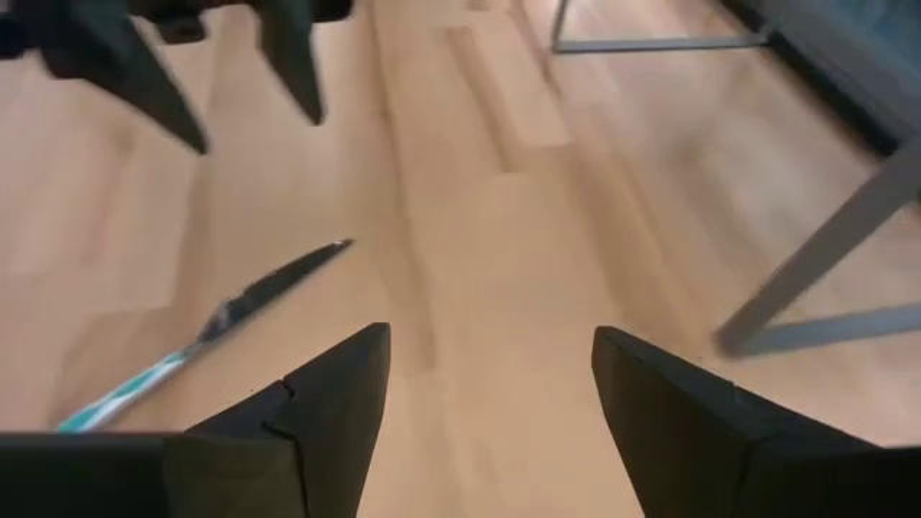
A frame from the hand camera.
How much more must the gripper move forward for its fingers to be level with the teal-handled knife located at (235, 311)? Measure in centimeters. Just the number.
13.5
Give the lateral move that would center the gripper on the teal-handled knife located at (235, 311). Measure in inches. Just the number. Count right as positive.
-5.2
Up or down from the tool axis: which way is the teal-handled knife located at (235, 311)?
down
